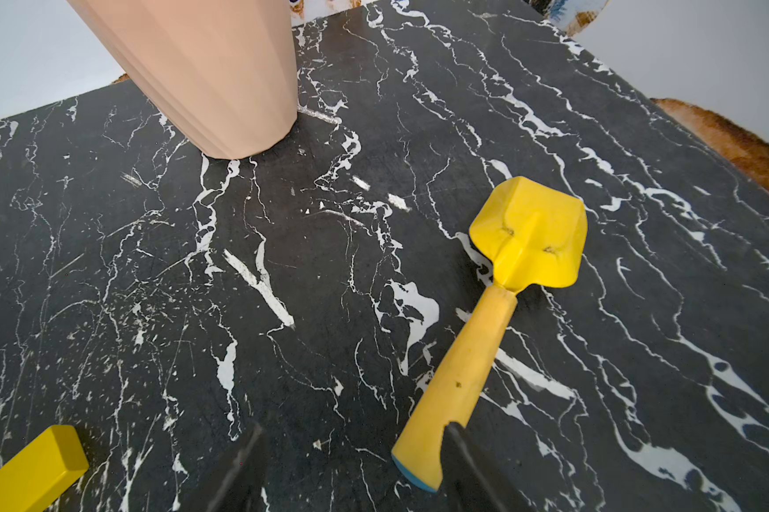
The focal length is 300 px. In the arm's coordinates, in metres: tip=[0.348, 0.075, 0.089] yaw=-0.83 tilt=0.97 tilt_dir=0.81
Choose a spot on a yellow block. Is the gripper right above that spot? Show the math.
Yellow block: pixel (29, 482)
Where the gripper would land: (370, 439)
Gap right in the image ≈ -0.178 m
Gap up in the image ≈ -0.020 m
Image right, in the arm's axes = (cos(yaw), sin(yaw)) = (cos(-0.83), sin(-0.83)) = (0.675, -0.738)
Image up, in the arm's axes = (-sin(yaw), cos(yaw)) = (0.738, 0.675)
Move = gap right × image right + gap up × image up = -0.178 × (0.675, -0.738) + (-0.020) × (0.738, 0.675) = (-0.135, 0.118) m
Target = tip + move = (0.348, 0.075) + (-0.135, 0.118) = (0.213, 0.193) m
Length of the move = √((-0.135)² + 0.118²) = 0.179 m
Lined up (within 0.02 m)? 0.179 ≥ 0.02, so no
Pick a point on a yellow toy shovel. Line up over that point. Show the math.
Yellow toy shovel: pixel (530, 225)
Where the gripper would land: (370, 439)
Gap right in the image ≈ 0.101 m
Gap up in the image ≈ 0.108 m
Image right, in the arm's axes = (cos(yaw), sin(yaw)) = (cos(-0.83), sin(-0.83)) = (0.675, -0.738)
Image up, in the arm's axes = (-sin(yaw), cos(yaw)) = (0.738, 0.675)
Move = gap right × image right + gap up × image up = 0.101 × (0.675, -0.738) + 0.108 × (0.738, 0.675) = (0.148, -0.002) m
Target = tip + move = (0.348, 0.075) + (0.148, -0.002) = (0.496, 0.073) m
Length of the move = √(0.148² + (-0.002)²) = 0.148 m
Lined up already (within 0.02 m)? 0.148 ≥ 0.02, so no
